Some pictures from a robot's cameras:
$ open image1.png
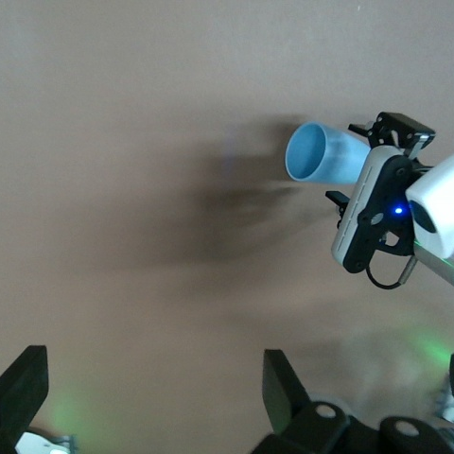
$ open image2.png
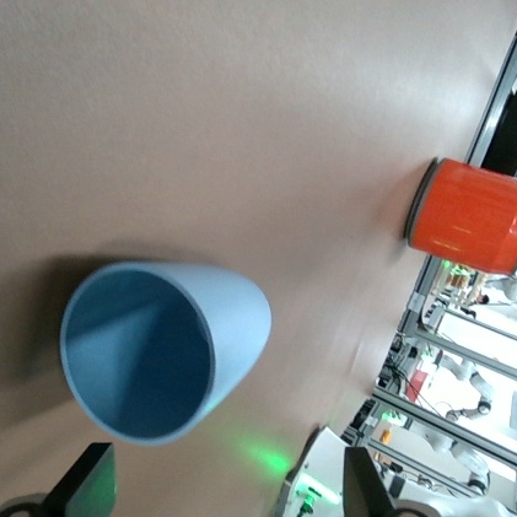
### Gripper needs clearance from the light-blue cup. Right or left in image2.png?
right

